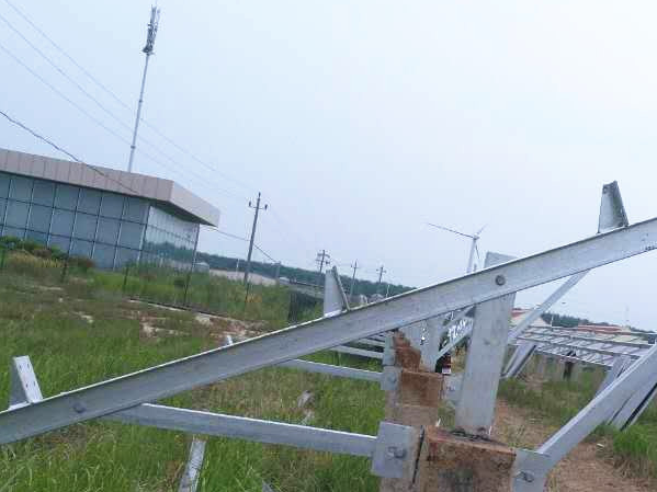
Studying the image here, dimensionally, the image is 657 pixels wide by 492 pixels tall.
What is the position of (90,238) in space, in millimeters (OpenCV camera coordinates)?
(-10471, -219, 47556)

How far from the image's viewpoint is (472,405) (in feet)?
8.07

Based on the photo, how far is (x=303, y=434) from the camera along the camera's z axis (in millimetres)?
2936

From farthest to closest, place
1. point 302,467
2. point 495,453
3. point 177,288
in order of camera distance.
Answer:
point 177,288 → point 302,467 → point 495,453

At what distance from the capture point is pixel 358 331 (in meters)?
2.73

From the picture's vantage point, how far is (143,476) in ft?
16.5

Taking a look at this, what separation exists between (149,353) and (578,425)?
8554mm

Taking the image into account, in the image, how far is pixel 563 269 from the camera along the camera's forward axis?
2661 mm

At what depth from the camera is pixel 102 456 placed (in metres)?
5.00

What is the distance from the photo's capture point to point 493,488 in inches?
90.2

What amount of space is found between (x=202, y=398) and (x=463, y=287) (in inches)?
268

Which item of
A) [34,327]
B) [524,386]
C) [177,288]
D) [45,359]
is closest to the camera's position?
[45,359]

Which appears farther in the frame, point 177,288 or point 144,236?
point 144,236

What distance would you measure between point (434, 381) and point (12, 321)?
10.1 metres

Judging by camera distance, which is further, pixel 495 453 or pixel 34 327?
pixel 34 327

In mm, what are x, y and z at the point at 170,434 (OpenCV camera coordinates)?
(-929, 1124, 6123)

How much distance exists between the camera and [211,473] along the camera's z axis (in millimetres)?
4595

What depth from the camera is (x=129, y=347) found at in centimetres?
1143

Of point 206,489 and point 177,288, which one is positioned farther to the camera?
point 177,288

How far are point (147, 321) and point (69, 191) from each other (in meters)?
28.8

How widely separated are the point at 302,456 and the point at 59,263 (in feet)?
101

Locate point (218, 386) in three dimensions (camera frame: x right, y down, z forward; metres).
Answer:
(-1.03, 1.34, 9.81)

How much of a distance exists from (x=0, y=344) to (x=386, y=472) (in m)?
7.39
